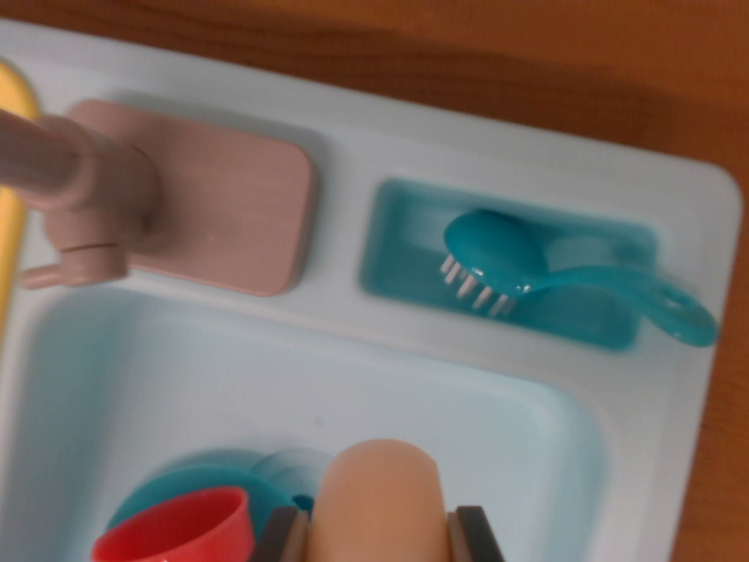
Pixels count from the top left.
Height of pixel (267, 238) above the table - 11.3 cm
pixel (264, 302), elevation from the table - 10.1 cm
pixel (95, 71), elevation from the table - 10.1 cm
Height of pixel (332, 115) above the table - 10.0 cm
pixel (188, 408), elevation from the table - 3.6 cm
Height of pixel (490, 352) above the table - 9.8 cm
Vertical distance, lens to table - 33.5 cm
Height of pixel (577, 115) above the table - 0.0 cm
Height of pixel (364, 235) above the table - 9.9 cm
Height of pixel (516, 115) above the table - 0.0 cm
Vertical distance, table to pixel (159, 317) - 3.7 cm
